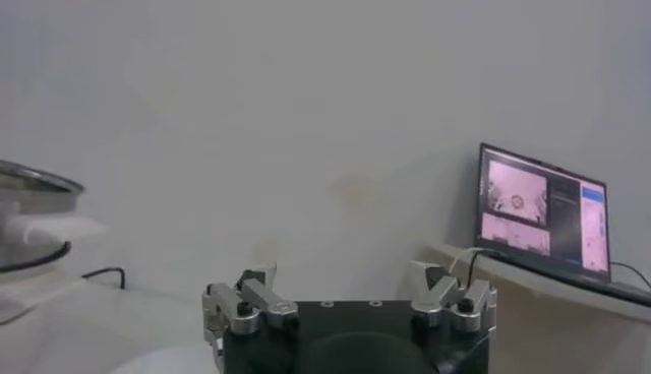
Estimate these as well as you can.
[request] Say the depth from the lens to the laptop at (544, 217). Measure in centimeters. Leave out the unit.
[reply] 79.1
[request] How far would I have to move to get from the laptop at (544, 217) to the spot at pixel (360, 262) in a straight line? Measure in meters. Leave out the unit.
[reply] 0.448
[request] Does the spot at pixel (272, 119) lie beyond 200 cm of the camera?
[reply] no
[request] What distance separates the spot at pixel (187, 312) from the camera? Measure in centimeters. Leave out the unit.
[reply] 66.2
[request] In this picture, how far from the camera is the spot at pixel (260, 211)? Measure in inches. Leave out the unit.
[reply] 29.4
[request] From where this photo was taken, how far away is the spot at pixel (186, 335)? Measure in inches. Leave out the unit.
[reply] 22.4
